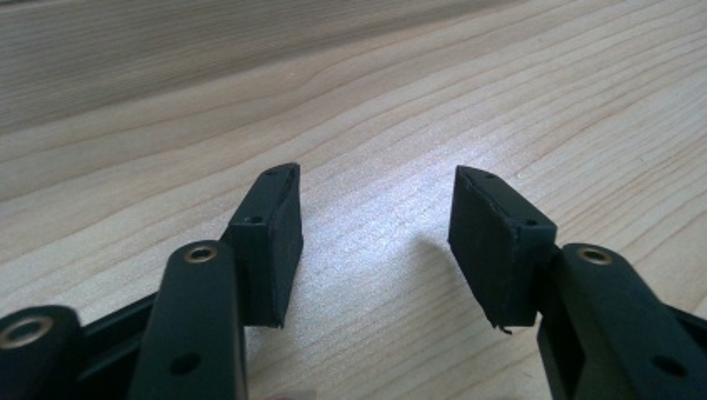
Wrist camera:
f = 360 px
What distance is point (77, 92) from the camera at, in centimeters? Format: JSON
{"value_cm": 12.2}
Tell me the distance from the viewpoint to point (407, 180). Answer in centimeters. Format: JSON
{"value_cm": 12.1}
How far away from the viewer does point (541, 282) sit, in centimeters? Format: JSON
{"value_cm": 7.2}
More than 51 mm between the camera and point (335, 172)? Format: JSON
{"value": true}
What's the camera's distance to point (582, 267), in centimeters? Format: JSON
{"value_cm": 6.4}
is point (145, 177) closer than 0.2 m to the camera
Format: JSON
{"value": true}
